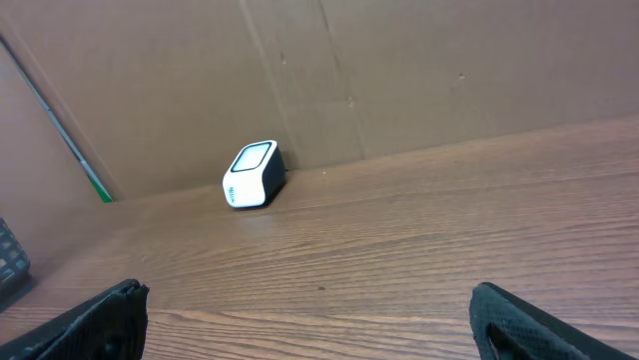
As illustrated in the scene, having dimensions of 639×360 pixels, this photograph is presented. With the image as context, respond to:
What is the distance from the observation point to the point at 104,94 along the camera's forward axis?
2.669 ft

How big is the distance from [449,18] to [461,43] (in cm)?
4.2

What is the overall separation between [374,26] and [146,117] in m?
0.593

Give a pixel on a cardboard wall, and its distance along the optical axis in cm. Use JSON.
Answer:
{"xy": [400, 69], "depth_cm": 55.1}

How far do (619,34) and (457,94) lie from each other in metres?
0.212

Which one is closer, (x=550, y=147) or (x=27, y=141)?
(x=550, y=147)

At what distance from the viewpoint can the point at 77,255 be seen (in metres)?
0.681

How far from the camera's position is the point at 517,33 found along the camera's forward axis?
47.6cm

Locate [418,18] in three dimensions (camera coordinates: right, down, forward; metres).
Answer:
(0.161, -0.252, 0.507)

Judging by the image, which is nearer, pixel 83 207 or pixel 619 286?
pixel 619 286

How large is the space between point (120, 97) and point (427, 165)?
0.744 metres

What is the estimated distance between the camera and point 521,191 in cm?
40.0

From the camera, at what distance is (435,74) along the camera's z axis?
0.537m

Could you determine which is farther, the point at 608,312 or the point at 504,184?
the point at 504,184

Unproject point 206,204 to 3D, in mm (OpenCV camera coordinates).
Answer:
(-239, 56, 701)

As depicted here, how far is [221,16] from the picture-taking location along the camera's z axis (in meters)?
0.609

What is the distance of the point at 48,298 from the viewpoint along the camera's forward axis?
54.9cm

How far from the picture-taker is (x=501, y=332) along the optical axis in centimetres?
8.0
